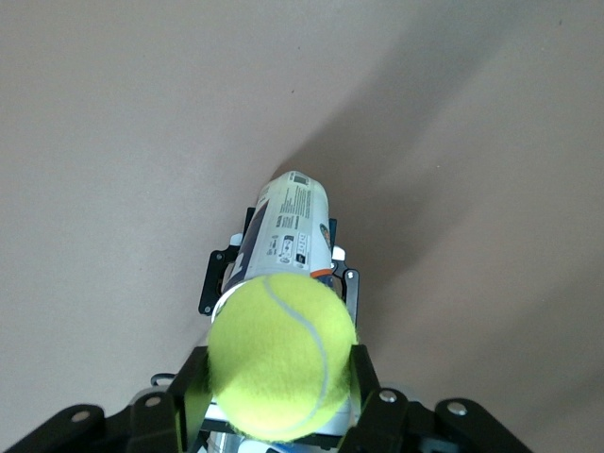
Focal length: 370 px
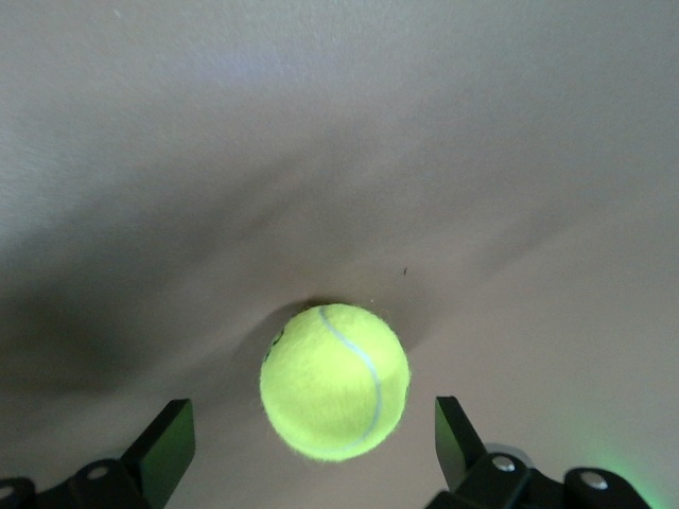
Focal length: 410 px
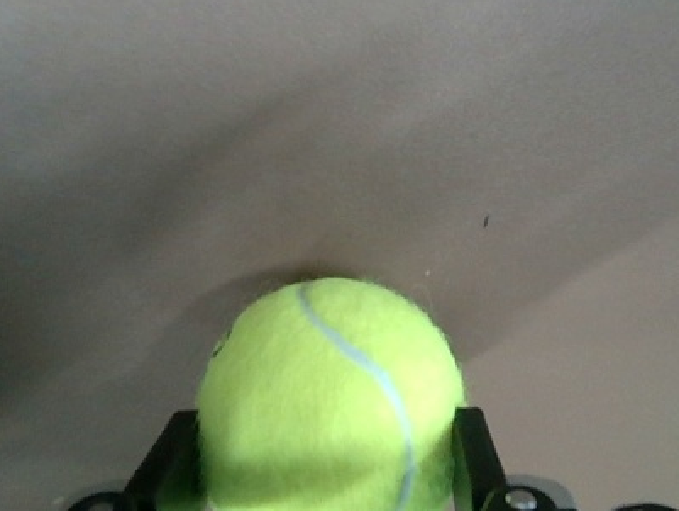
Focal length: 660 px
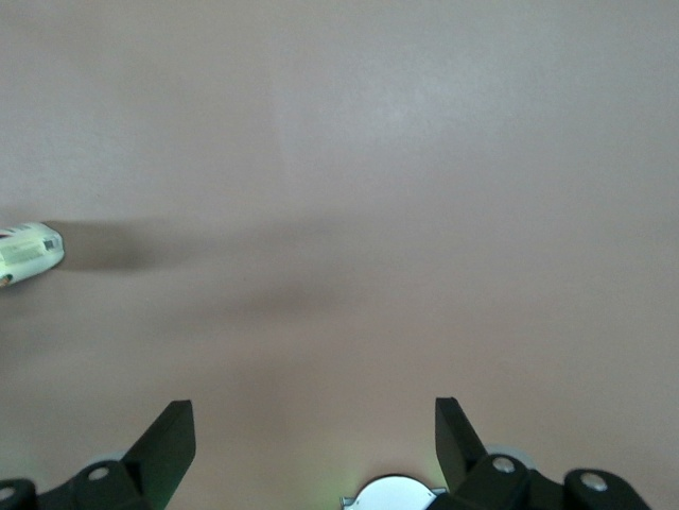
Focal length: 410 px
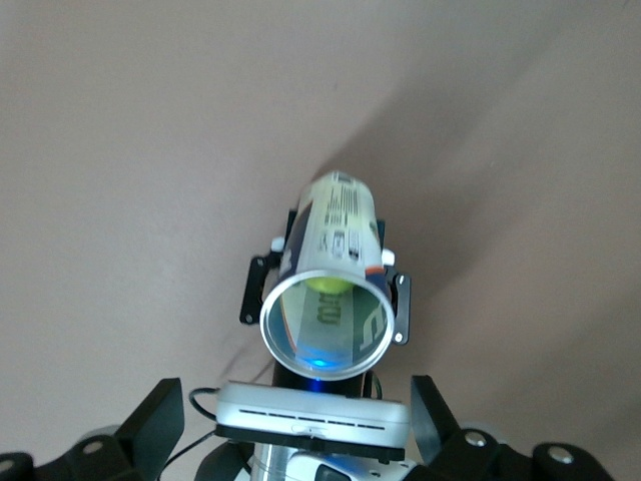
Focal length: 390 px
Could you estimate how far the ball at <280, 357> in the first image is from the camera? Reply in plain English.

Maybe 13.7 cm.

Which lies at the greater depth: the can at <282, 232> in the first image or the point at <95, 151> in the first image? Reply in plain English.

The farther one is the point at <95, 151> in the first image.

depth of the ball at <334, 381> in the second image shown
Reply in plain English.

About 16.3 cm.

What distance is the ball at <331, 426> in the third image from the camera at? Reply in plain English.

I'd say 14.3 cm.

